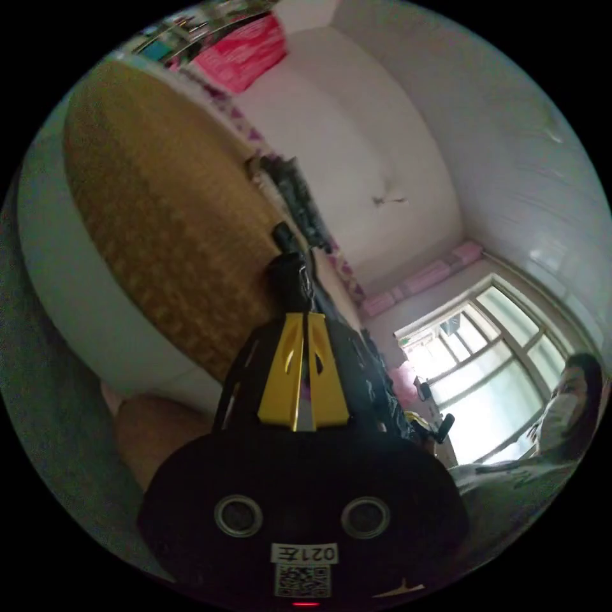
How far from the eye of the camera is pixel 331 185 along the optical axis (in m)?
2.249

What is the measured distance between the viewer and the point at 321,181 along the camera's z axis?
7.243 ft

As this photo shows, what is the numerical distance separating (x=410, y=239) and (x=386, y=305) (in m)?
1.268

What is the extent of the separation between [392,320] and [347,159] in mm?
2632

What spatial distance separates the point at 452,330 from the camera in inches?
107.11

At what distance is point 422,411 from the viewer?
5.672ft

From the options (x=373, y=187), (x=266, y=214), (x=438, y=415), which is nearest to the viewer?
(x=266, y=214)

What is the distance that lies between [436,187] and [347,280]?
2.360 m

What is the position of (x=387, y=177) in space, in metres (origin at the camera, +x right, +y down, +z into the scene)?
(1.187, -2.045, 2.139)

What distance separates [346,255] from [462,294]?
2093mm

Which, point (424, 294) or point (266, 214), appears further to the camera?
point (424, 294)

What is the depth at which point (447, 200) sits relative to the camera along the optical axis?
226.9 cm

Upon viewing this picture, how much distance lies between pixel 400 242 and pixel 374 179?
115.2 centimetres

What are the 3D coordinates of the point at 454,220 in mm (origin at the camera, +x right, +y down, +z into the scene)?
(2732, -1733, 2470)

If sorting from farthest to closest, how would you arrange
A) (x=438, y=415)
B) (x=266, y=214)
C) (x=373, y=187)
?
(x=373, y=187)
(x=438, y=415)
(x=266, y=214)

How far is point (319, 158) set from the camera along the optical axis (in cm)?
199.9

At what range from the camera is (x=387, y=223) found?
259.2 centimetres

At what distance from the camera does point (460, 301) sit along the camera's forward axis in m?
2.397

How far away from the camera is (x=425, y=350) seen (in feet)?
8.452

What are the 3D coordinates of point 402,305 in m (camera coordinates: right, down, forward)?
(1.629, -0.132, 2.932)

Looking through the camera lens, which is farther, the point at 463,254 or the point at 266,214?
the point at 463,254

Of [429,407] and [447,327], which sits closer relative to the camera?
[429,407]

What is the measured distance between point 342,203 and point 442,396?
3075 mm
